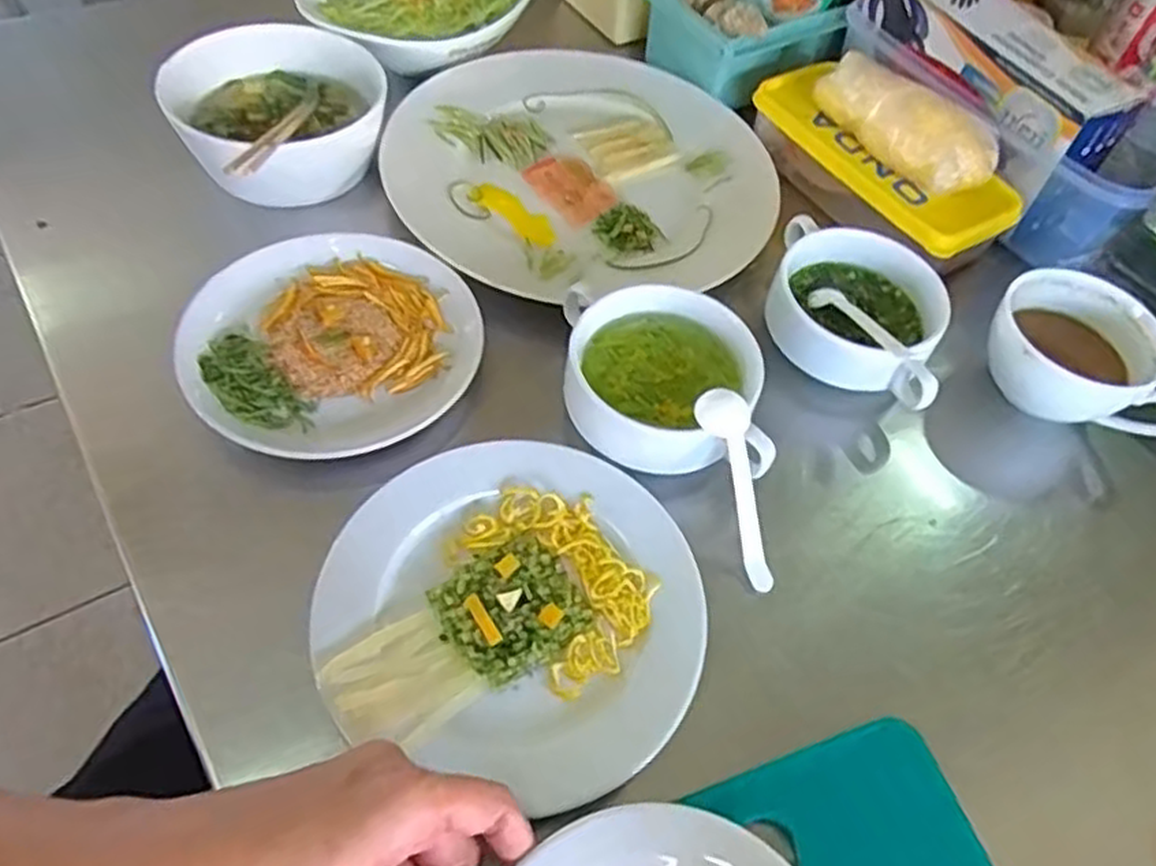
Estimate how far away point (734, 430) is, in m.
0.406
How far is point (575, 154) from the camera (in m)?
0.570
